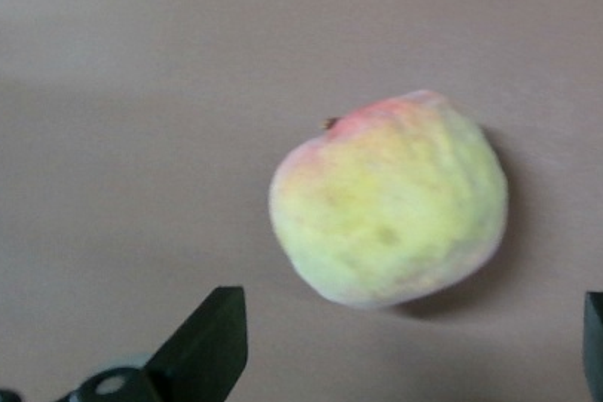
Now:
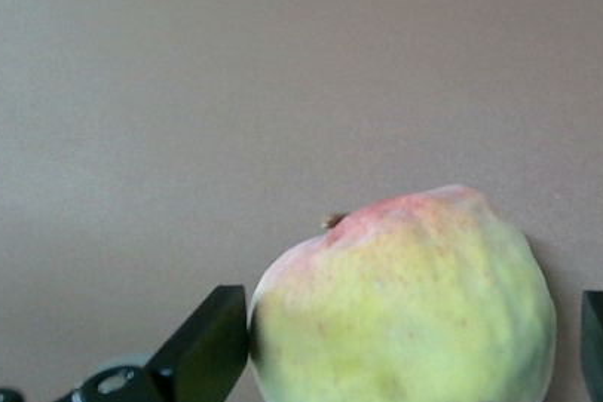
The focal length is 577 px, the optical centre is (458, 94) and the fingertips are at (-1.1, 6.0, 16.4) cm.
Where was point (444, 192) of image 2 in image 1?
[416, 95]
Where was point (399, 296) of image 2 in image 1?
[387, 172]
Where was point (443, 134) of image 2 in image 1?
[409, 49]
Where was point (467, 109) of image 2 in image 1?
[427, 26]
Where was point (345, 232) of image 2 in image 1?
[341, 130]
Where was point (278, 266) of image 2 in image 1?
[291, 160]
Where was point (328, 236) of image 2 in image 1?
[328, 135]
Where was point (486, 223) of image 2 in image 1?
[449, 116]
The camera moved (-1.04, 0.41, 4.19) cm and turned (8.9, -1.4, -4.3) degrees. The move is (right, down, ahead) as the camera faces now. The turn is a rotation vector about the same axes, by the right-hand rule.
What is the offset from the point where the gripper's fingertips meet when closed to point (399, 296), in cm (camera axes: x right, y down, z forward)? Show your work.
Match in image 1: (387, 172)
Lens distortion: small
Without the rotation = (387, 172) rotated by (-8.9, 1.4, 4.3) degrees = (390, 260)
Disparity in y = 260 - 296 = -36 px
Pixels from centre = 260 - 94 = 166 px
Depth = (focal length × move down - pixels from centre × move ahead) / disparity = (577 × 0.41 - 166 × 4.19) / (-36) = (236.57 - 695.54) / (-36) = -458.97 / (-36) = 12.7 cm
Right of the camera = (x - centre x) × depth / focal length = (399 - 458) × 12.7 / 577 = -1.3 cm
Down from the camera = (y - centre y) × depth / focal length = (296 - 94) × 12.7 / 577 = 4.4 cm
From the fingertips = (right, down, depth) - fingertips = (-1.3, 4.4, 12.7) - (-1.1, 6.0, 16.4) = (-0.2, -1.6, -3.7) cm
Between the fingers? no
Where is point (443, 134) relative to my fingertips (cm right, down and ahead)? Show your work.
Match in image 1: (409, 49)
Lens distortion: small
Without the rotation = (409, 49) rotated by (-8.9, 1.4, 4.3) degrees = (423, 136)
Disparity in x = 423 - 443 = -20 px
Pixels from centre = 423 - 458 = -35 px
Depth = (focal length × move right - pixels from centre × move ahead) / disparity = (577 × (-1.04) - (-35) × 4.19) / (-20) = (-600.08 - (-146.65)) / (-20) = -453.43 / (-20) = 22.7 cm
Right of the camera = (x - centre x) × depth / focal length = (443 - 458) × 22.7 / 577 = -0.6 cm
Down from the camera = (y - centre y) × depth / focal length = (134 - 94) × 22.7 / 577 = 1.6 cm
From the fingertips = (right, down, depth) - fingertips = (-0.6, 1.6, 22.7) - (-1.1, 6.0, 16.4) = (0.5, -4.4, 6.3) cm
Between the fingers? no
